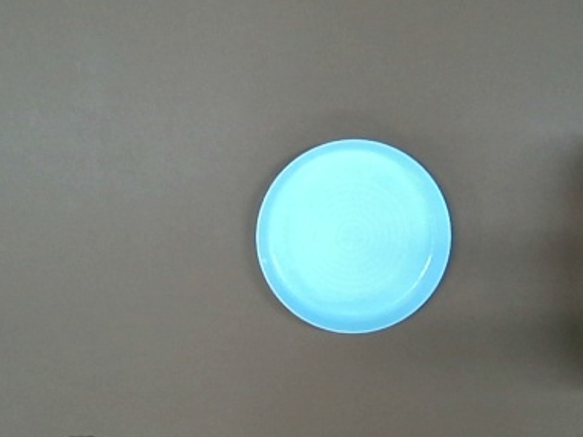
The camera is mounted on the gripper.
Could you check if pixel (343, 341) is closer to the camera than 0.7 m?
yes

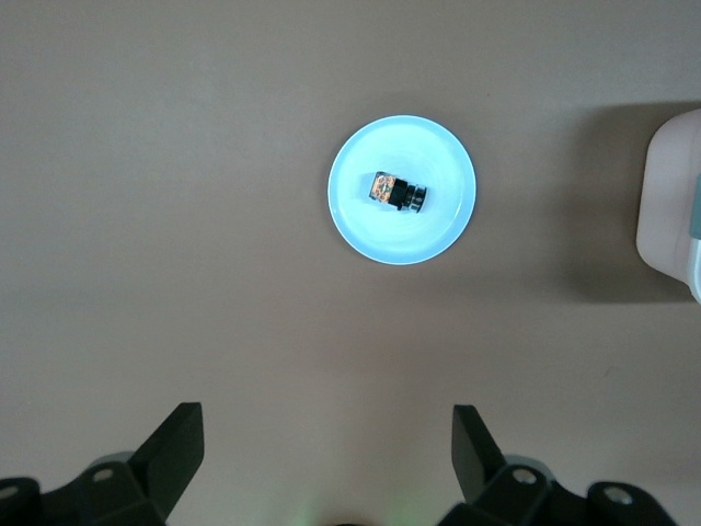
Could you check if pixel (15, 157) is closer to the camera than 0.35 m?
no

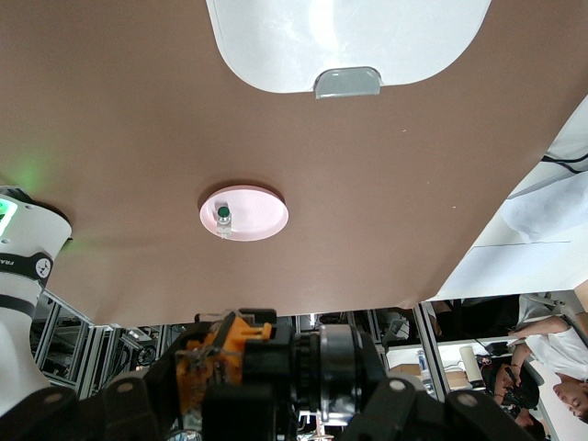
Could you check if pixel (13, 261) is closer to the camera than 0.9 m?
yes

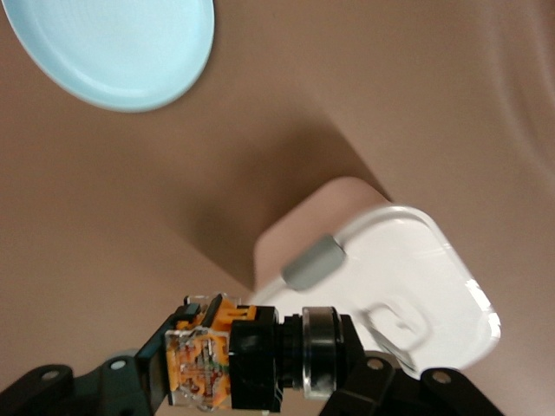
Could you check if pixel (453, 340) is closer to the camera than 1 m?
yes

